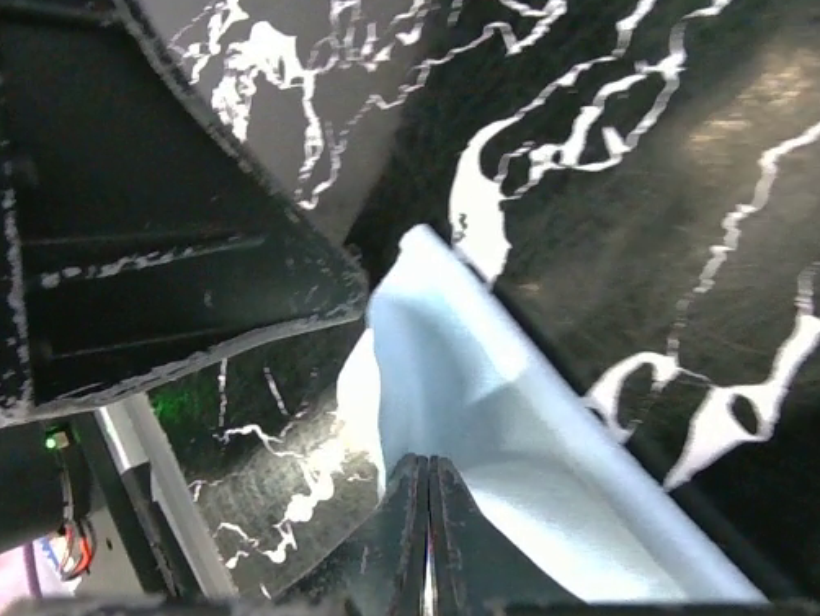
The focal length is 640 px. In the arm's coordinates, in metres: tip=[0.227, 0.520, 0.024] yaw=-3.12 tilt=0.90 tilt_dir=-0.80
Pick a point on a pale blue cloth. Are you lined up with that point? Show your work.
Pale blue cloth: pixel (513, 424)
Going straight down, the gripper lands at: (437, 374)
Error right in the picture ≈ 0.038 m
Error up in the picture ≈ 0.009 m (measured parallel to the ground, though from here the point appears below the landing spot)
Picture right, in the arm's axes = (cos(yaw), sin(yaw)) = (cos(-3.12), sin(-3.12)) = (-1.000, -0.022)
Picture up, in the arm's axes = (-sin(yaw), cos(yaw)) = (0.022, -1.000)
Move = error right × picture right + error up × picture up = 0.038 × (-1.000, -0.022) + 0.009 × (0.022, -1.000) = (-0.038, -0.010) m
New position = tip + move = (0.227, 0.520) + (-0.038, -0.010) = (0.189, 0.510) m
Distance to move = √((-0.038)² + (-0.010)²) = 0.039 m
Lined up (within 0.02 m)? 0.039 ≥ 0.02, so no
